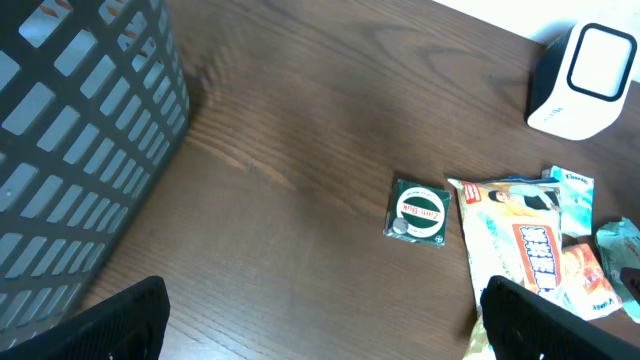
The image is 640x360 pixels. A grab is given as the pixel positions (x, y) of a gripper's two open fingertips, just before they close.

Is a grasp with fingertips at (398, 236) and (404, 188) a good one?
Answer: No

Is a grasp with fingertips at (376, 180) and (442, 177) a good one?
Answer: No

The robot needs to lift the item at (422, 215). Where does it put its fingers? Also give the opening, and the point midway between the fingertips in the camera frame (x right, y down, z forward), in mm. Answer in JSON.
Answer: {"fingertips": [[378, 206], [448, 223]], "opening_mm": 85, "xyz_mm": [106, 40, 375]}

